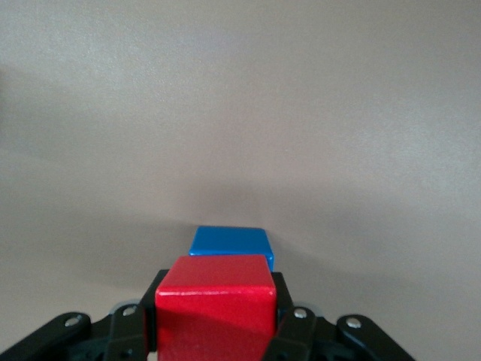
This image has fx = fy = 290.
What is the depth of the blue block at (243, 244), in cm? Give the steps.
Real size ≈ 5.2 cm
Endpoints: (194, 236), (272, 250)
Size in pixels = √((272 - 194)² + (250 - 236)²) = 79 px
Distance = focal length · real size / size in pixels = 290 · 5.2 / 79 = 19.1 cm
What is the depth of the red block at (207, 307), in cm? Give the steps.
Real size ≈ 5.1 cm
Endpoints: (155, 307), (276, 307)
Size in pixels = 276 - 155 = 121 px
Distance = focal length · real size / size in pixels = 290 · 5.1 / 121 = 12.2 cm
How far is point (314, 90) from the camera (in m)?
0.20
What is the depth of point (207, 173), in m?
0.20
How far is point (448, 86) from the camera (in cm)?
20.4
